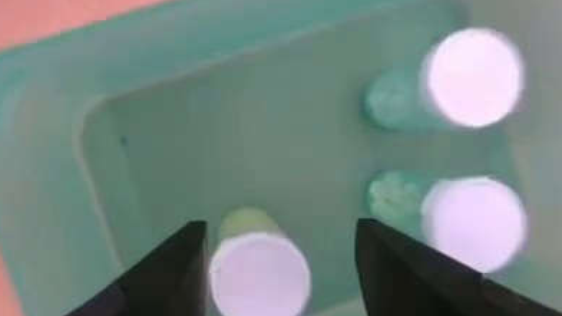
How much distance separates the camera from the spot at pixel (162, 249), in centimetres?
~8.6 cm
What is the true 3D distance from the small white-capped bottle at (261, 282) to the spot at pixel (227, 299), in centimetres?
~0.9 cm
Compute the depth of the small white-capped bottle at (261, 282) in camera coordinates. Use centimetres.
~10.4 cm
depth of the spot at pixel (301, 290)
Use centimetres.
~10.5 cm
